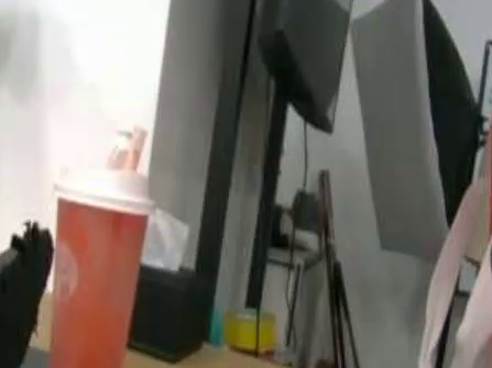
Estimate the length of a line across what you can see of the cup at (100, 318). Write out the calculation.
Physical size ≈ 6.4 cm
Opposite edges: (53, 316), (130, 320)
Size in pixels = √((130 - 53)² + (320 - 316)²) = 77 px
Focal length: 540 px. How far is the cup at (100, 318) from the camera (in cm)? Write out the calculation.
Distance = focal length × physical size / size in pixels = 540 × 6.4 / 77 = 44.9 cm
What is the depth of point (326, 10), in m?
1.173
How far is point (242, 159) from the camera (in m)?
1.321
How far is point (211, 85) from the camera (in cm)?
114.5
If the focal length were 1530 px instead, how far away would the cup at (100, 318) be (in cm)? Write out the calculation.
Distance = focal length × physical size / size in pixels = 1530 × 6.4 / 77 = 127.2 cm
